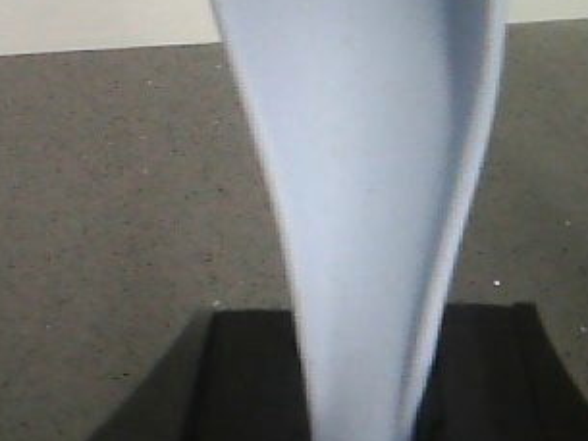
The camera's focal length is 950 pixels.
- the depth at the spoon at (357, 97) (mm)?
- That's 112 mm.
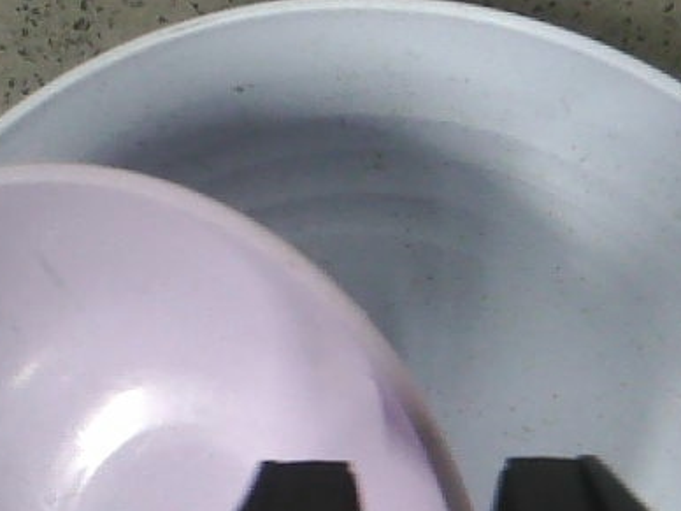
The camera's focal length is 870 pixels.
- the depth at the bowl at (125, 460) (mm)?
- That's 185 mm.
